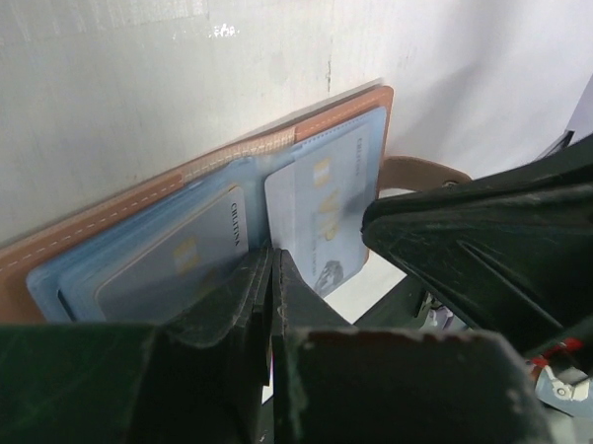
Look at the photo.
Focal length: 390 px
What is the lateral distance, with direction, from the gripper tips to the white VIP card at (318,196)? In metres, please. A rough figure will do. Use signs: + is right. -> 0.02
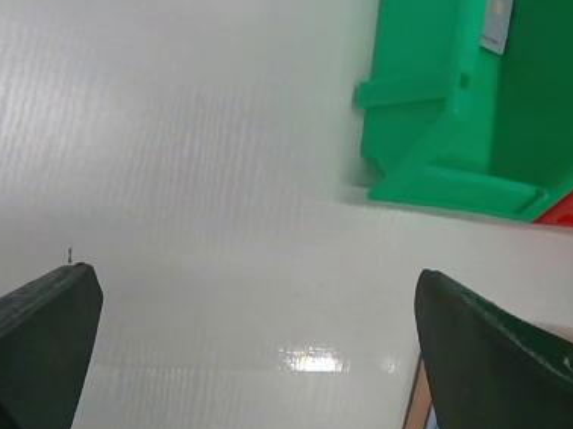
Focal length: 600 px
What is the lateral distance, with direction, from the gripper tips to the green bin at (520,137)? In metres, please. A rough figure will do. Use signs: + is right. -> 0.15
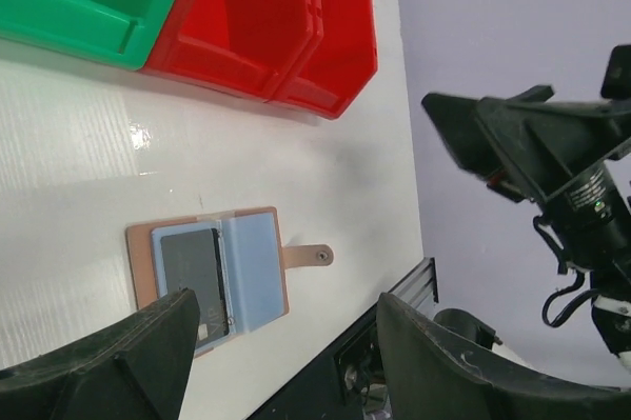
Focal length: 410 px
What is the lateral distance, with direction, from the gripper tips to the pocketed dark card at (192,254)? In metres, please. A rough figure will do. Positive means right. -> -0.07
